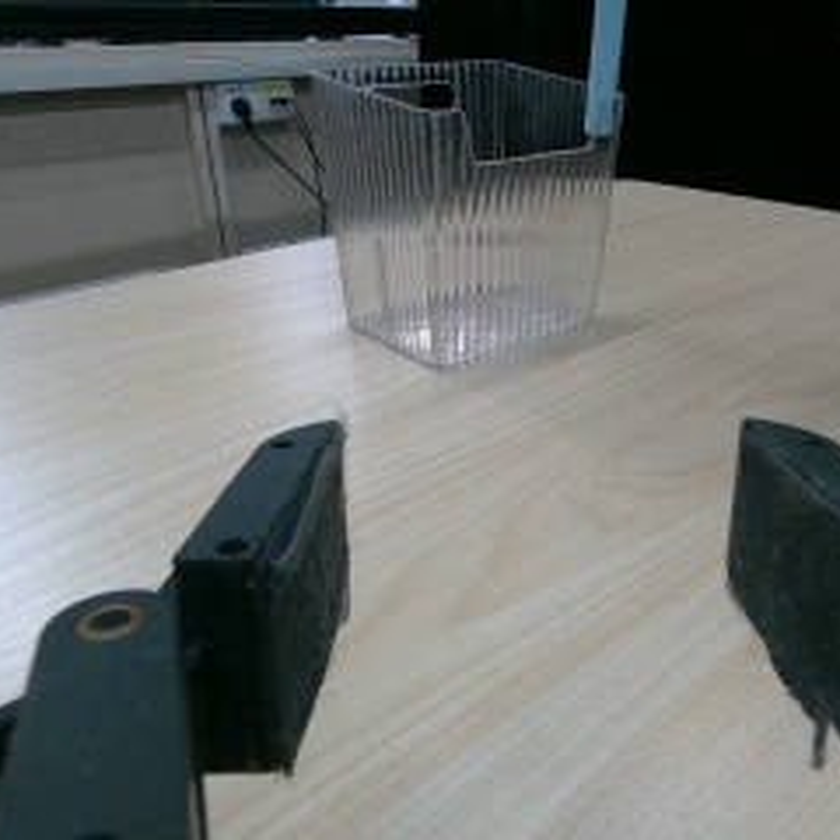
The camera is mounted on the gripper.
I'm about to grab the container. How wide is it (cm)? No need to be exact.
12
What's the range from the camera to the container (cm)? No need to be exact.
29
